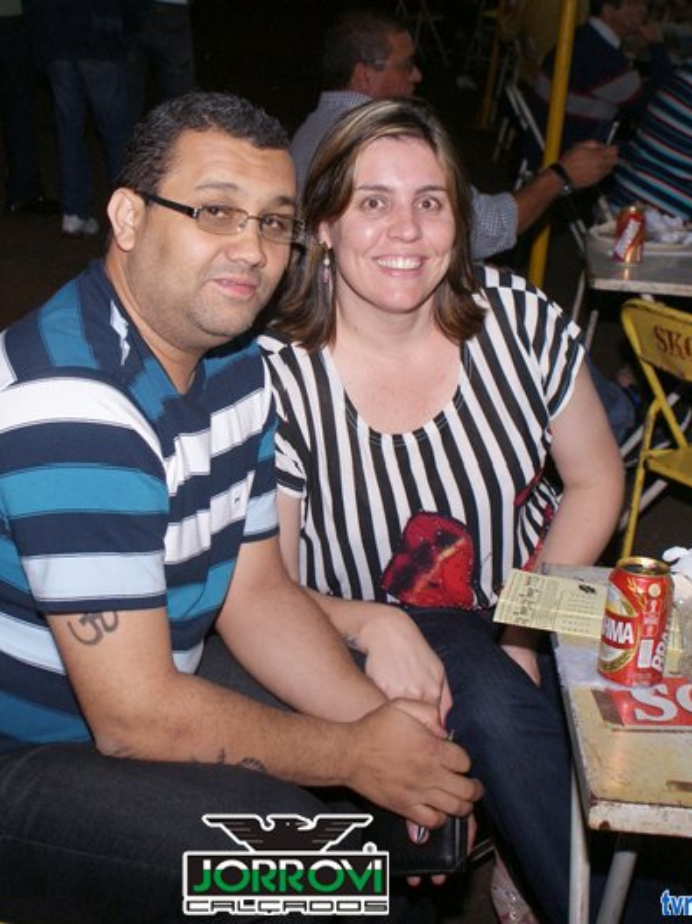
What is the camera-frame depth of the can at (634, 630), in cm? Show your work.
Opposite edges: (643, 556), (626, 688)
Real size across the line of sight ~ 13.7 cm
Size in pixels = sqrt((643 - 626)**2 + (688 - 556)**2) = 133 px
Focal length ~ 1610 px
Depth = focal length * real size / size in pixels = 1610 * 13.7 / 133 = 165.8 cm
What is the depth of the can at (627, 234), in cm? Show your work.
Opposite edges: (635, 204), (625, 263)
Real size across the line of sight ~ 14.1 cm
Size in pixels = sqrt((635 - 625)**2 + (263 - 204)**2) = 60 px
Depth = focal length * real size / size in pixels = 1610 * 14.1 / 60 = 378.4 cm
